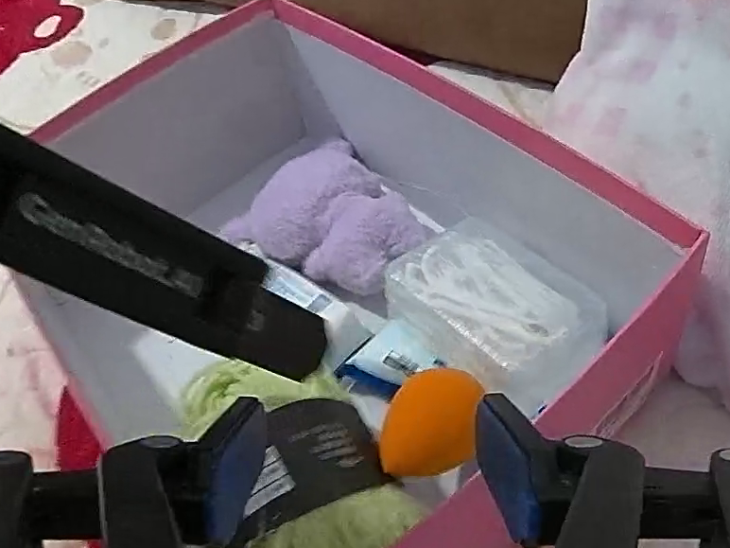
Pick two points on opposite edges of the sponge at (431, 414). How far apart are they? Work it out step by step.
Physical span ≈ 3.7 cm
Edges: (421, 477), (439, 367)
Span in the image = √((439 - 421)² + (477 - 367)²) = 111 px
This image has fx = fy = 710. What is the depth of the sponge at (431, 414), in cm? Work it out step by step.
Depth = focal length × physical span / span in the image = 710 × 3.7 / 111 = 23.7 cm
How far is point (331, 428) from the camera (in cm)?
22.1
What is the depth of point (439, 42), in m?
0.398
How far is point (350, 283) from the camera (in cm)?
30.7
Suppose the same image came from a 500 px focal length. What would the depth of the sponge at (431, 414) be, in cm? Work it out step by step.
Depth = focal length × physical span / span in the image = 500 × 3.7 / 111 = 16.7 cm
